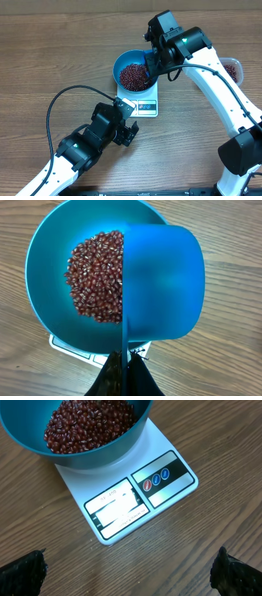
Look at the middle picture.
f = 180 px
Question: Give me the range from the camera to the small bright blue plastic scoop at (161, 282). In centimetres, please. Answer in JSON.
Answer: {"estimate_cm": 9.3}

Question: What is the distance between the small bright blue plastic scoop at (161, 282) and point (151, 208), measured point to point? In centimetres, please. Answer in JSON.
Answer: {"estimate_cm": 10.5}

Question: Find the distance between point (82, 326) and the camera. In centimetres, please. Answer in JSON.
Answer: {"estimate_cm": 22.4}

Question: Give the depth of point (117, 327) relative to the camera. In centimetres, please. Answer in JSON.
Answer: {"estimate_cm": 22.6}

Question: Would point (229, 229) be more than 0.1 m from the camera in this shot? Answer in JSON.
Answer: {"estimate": true}

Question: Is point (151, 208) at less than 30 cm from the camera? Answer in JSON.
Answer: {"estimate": true}

